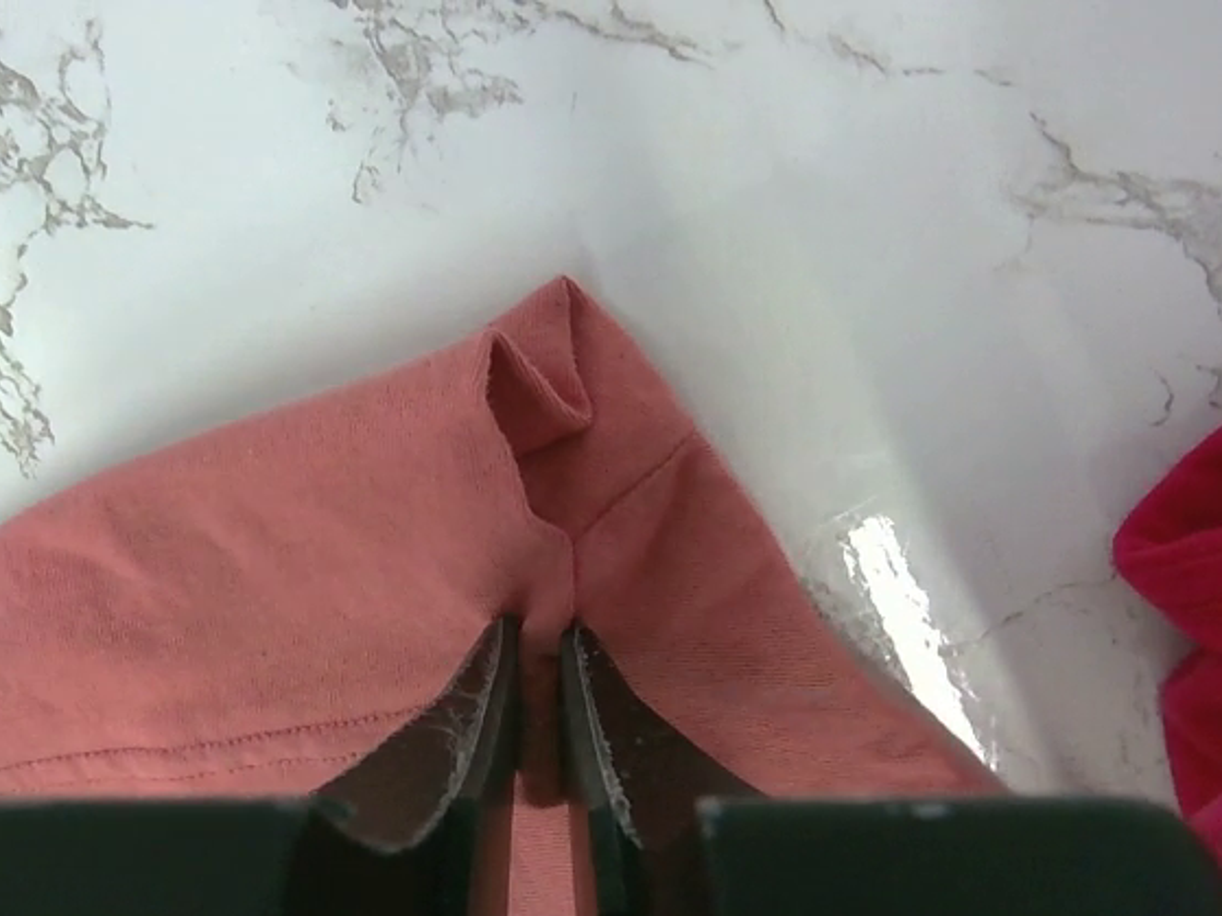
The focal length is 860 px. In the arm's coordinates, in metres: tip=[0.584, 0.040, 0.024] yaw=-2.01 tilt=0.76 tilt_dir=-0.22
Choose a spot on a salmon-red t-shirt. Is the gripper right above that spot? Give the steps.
Salmon-red t-shirt: pixel (182, 591)
Where the gripper would land: (537, 646)
Error right in the picture ≈ -0.061 m
Error up in the picture ≈ 0.010 m
Picture right, in the arm's axes = (cos(yaw), sin(yaw)) = (cos(-2.01), sin(-2.01)) = (-0.425, -0.905)
Picture up, in the arm's axes = (-sin(yaw), cos(yaw)) = (0.905, -0.425)
Move = error right × picture right + error up × picture up = -0.061 × (-0.425, -0.905) + 0.010 × (0.905, -0.425) = (0.035, 0.051) m
Target = tip + move = (0.584, 0.040) + (0.035, 0.051) = (0.619, 0.091) m
Length of the move = √(0.035² + 0.051²) = 0.062 m
Lined up (within 0.02 m)? 0.062 ≥ 0.02, so no
